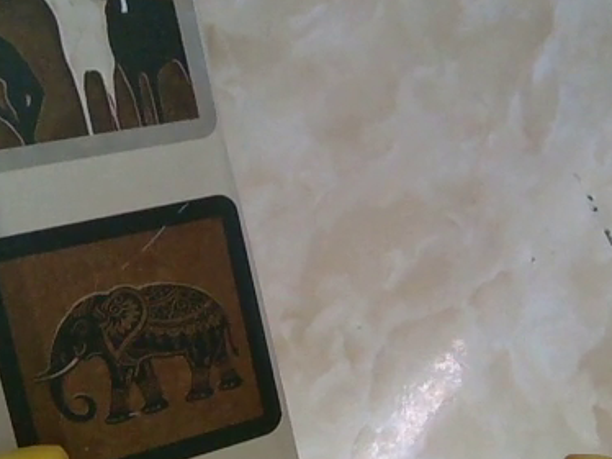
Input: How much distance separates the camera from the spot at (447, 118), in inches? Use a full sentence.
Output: Relative to the camera, the spot at (447, 118) sits at a depth of 8.3 in.
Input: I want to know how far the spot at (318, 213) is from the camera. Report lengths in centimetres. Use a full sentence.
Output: The estimated depth of the spot at (318, 213) from the camera is 19.7 cm.
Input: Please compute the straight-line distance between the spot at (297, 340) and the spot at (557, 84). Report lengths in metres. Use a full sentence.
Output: The spot at (557, 84) lies at a distance from the spot at (297, 340) of about 0.128 m.
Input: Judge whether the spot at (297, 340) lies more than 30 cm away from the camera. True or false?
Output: False.
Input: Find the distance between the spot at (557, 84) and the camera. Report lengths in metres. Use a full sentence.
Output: The range from the camera to the spot at (557, 84) is 0.225 m.
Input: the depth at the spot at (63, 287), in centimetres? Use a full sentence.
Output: In this image, the depth of the spot at (63, 287) is roughly 9.4 cm.
